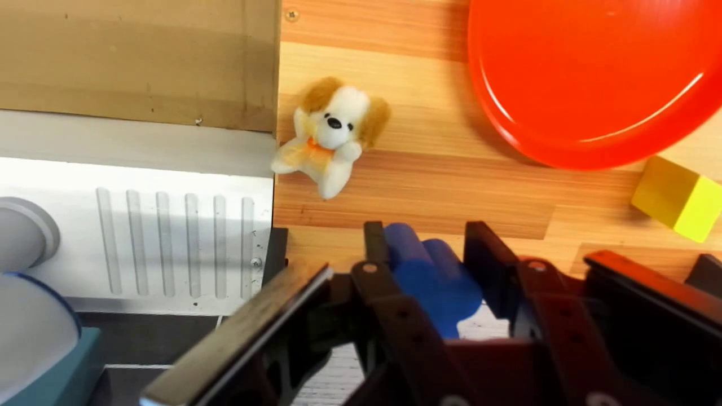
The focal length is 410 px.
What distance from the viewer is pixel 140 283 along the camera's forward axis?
0.298 meters

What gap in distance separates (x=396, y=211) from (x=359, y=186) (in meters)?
0.033

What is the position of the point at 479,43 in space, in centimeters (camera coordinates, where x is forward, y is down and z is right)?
(23.7, -9.2, 6.7)

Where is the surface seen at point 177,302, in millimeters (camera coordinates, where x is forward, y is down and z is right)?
(308, 73, -137)

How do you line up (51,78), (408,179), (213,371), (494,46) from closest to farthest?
(213,371)
(494,46)
(408,179)
(51,78)

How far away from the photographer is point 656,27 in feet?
0.811

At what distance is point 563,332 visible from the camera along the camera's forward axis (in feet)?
0.296

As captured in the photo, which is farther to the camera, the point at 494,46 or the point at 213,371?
the point at 494,46

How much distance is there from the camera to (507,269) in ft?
0.419

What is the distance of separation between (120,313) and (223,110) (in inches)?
6.97

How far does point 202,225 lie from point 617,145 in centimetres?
28.2

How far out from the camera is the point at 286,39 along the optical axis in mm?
238

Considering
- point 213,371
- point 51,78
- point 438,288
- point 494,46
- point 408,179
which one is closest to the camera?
point 213,371

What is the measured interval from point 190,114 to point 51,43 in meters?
0.107

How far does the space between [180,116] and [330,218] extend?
6.54 inches

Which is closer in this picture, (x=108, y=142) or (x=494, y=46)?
(x=494, y=46)

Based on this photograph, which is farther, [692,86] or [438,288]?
[692,86]

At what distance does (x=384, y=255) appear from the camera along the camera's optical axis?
0.136m

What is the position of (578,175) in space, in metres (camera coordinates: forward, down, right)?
(0.290, -0.020, 0.152)

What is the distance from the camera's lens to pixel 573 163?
10.59 inches

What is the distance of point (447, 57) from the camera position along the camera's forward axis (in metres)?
0.249

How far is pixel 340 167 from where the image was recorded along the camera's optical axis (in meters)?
0.242

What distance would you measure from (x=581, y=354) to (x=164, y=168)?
25.6 centimetres
